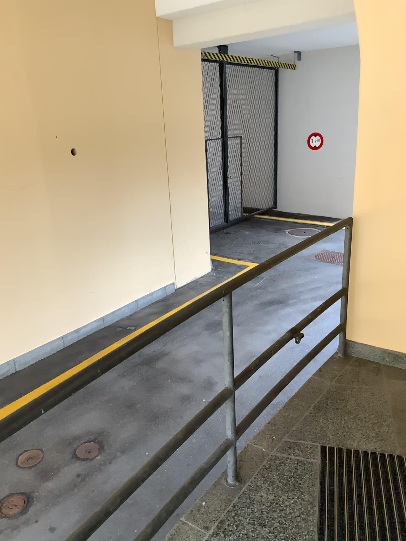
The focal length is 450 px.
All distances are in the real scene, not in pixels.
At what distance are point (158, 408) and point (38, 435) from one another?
1.03 meters

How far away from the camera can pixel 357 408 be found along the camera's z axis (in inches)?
96.7

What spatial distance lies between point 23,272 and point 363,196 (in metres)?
3.48

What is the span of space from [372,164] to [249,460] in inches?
69.9

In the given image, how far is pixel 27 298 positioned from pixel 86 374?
3.90m

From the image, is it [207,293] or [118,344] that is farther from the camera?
[207,293]

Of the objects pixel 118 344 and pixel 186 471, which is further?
pixel 186 471

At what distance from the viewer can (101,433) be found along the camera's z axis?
374 centimetres

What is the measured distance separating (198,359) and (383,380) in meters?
2.42

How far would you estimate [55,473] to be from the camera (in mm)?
3318

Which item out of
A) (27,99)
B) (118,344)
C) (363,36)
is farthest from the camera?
(27,99)

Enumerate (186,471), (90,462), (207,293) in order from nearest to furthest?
(207,293) < (186,471) < (90,462)

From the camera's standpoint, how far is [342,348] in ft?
9.92

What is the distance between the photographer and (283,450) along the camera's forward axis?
7.11 ft

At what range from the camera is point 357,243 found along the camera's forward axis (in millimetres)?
2793

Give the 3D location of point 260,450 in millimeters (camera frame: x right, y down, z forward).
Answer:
(280, 895, 2168)

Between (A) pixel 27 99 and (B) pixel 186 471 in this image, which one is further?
(A) pixel 27 99

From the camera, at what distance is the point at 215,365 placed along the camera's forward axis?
4.68 meters

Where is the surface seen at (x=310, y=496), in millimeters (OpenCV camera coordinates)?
(458, 978, 1895)

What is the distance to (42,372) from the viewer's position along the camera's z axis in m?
4.80

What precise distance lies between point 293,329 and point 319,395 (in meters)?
0.51

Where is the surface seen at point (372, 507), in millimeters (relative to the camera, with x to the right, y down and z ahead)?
(692, 988, 1831)

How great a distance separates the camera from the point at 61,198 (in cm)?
493
